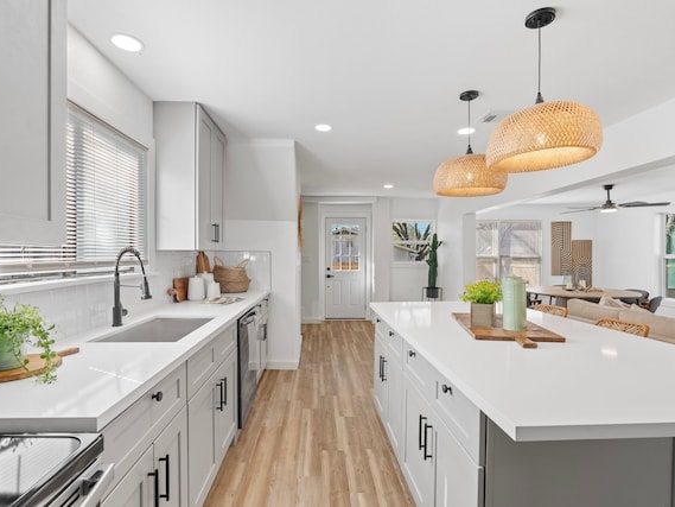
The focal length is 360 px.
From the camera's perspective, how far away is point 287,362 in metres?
3.98

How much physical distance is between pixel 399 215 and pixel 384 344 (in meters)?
4.96

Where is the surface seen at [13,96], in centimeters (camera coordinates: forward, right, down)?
(93, -87, -42)

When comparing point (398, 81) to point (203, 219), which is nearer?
point (398, 81)

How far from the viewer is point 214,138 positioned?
3152mm

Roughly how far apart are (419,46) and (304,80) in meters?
0.76

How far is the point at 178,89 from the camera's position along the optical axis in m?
2.45

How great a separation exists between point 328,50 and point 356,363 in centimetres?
342

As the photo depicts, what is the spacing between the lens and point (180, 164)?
8.85 feet

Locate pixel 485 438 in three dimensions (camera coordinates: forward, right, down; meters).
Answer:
(1.12, 0.45, 0.57)

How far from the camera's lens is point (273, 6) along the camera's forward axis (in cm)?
162

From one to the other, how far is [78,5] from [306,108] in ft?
5.07

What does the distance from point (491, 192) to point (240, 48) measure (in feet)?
6.17

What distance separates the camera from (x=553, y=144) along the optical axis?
1452 mm

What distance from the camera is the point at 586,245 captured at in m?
7.93

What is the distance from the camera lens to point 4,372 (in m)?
1.08

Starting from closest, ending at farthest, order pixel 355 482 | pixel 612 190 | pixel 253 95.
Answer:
pixel 355 482 → pixel 253 95 → pixel 612 190

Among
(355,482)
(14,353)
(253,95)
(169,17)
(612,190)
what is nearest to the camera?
(14,353)

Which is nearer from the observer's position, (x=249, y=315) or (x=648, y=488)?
(x=648, y=488)

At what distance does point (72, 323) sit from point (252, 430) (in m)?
1.49

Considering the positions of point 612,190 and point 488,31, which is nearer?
point 488,31

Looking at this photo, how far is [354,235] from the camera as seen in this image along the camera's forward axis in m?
7.15

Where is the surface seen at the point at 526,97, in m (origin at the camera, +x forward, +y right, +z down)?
(2.65, 1.36, -1.13)
